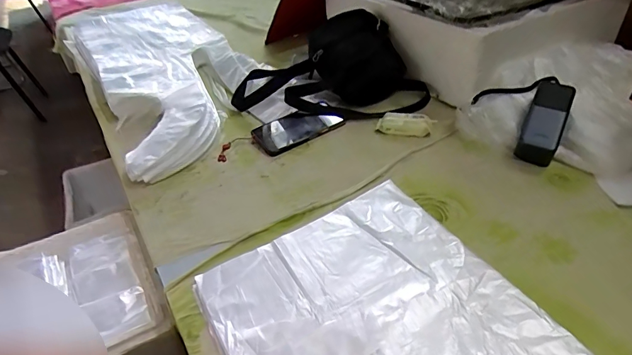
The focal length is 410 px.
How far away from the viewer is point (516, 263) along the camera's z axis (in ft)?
1.612

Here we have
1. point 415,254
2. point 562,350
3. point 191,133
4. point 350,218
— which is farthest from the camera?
point 191,133

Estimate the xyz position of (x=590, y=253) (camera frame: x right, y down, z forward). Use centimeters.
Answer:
(33.1, 9.1, 49.2)

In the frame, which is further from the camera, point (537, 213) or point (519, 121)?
point (519, 121)

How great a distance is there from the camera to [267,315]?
0.457 metres

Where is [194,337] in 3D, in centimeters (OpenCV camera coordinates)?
(-13.4, 17.8, 45.3)

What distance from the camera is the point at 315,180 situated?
0.650m

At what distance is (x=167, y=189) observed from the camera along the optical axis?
66.0 centimetres

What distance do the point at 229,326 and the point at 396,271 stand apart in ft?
0.664

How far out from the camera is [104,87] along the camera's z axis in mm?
889

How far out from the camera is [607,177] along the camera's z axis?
1.933 ft

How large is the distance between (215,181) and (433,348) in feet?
1.369

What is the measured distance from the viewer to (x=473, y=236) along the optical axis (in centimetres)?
53.1

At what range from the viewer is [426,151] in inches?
26.61

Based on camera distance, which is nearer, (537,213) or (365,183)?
(537,213)

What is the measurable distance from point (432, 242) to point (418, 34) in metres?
0.405

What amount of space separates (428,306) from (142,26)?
3.706 ft

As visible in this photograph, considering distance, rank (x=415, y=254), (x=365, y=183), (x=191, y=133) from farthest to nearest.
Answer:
(x=191, y=133), (x=365, y=183), (x=415, y=254)

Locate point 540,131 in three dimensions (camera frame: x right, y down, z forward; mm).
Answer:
(332, -68, 605)

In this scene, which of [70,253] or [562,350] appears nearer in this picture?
[562,350]

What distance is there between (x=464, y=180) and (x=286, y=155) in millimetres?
295

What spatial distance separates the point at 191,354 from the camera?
44.0 cm

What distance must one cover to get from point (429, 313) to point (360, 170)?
0.269 metres
